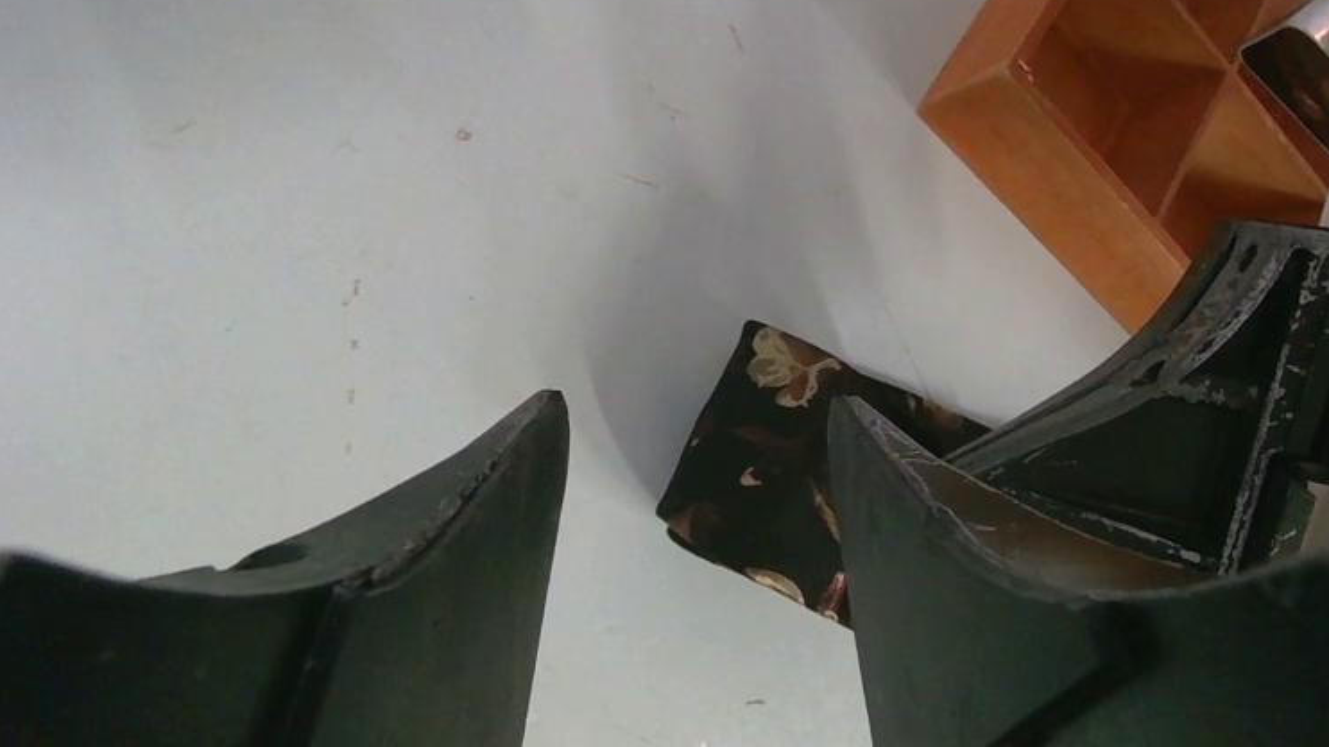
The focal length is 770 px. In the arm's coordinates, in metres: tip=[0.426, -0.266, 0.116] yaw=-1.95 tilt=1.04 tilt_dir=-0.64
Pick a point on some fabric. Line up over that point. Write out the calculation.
Fabric: at (747, 509)
Going straight down, the gripper lands at: (565, 405)
Gap right in the image ≈ 0.059 m
Gap up in the image ≈ -0.035 m
Image right, in the arm's axes = (cos(yaw), sin(yaw)) = (cos(-1.95), sin(-1.95)) = (-0.370, -0.929)
Image up, in the arm's axes = (-sin(yaw), cos(yaw)) = (0.929, -0.370)
Move = gap right × image right + gap up × image up = 0.059 × (-0.370, -0.929) + (-0.035) × (0.929, -0.370) = (-0.054, -0.042) m
New position = tip + move = (0.426, -0.266) + (-0.054, -0.042) = (0.372, -0.308) m
Length of the move = √((-0.054)² + (-0.042)²) = 0.068 m
Lined up before moving (within 0.02 m)? 0.068 ≥ 0.02, so no
